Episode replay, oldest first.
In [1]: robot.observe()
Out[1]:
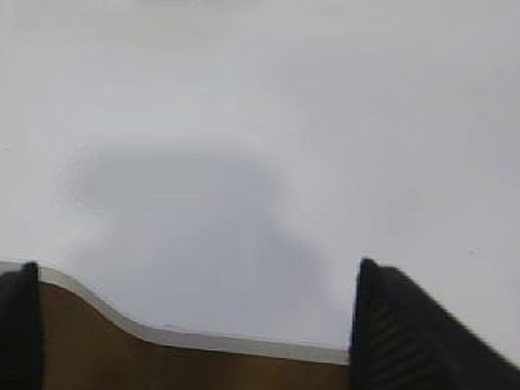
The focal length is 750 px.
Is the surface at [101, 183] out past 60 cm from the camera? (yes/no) No
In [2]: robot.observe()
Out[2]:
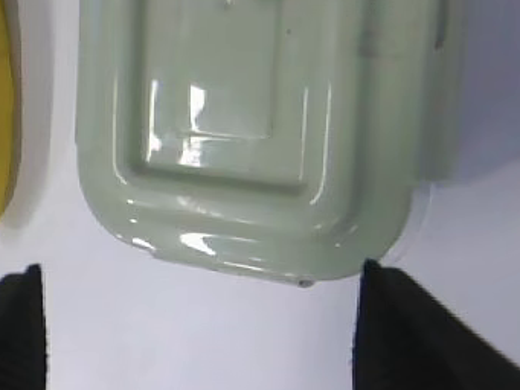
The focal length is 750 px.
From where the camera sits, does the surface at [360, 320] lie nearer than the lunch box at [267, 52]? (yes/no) Yes
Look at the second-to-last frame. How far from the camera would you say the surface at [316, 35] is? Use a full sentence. The surface at [316, 35] has a depth from the camera of 42.9 cm.
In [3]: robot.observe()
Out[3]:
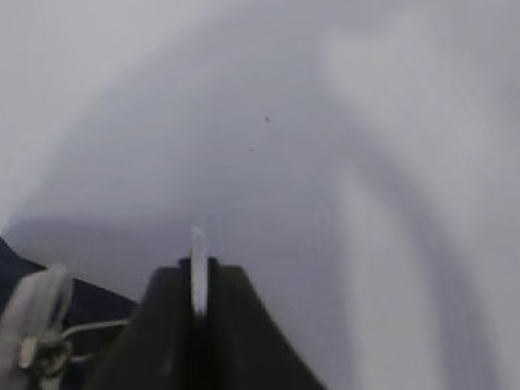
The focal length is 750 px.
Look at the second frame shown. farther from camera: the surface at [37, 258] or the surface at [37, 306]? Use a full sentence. As for the surface at [37, 258] and the surface at [37, 306], the farther away is the surface at [37, 258].
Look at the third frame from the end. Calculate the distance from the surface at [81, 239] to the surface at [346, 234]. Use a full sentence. Taking depth into account, the surface at [81, 239] and the surface at [346, 234] are 12.5 cm apart.
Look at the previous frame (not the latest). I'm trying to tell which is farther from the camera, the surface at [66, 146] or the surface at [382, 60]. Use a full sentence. Between the surface at [66, 146] and the surface at [382, 60], the object deeper in the scene is the surface at [66, 146].
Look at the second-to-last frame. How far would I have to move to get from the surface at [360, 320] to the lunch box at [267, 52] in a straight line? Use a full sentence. The Euclidean distance from the surface at [360, 320] to the lunch box at [267, 52] measures 9.0 cm.
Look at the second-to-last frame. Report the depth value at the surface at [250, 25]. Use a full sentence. The surface at [250, 25] has a depth from the camera of 18.9 cm.
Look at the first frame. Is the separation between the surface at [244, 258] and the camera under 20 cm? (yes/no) No
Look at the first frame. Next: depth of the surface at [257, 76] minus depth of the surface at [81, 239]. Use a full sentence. Subtracting the depth of the surface at [81, 239] from that of the surface at [257, 76] gives 6.6 cm.
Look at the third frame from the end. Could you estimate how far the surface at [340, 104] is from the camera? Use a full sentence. The estimated depth of the surface at [340, 104] from the camera is 40.4 cm.
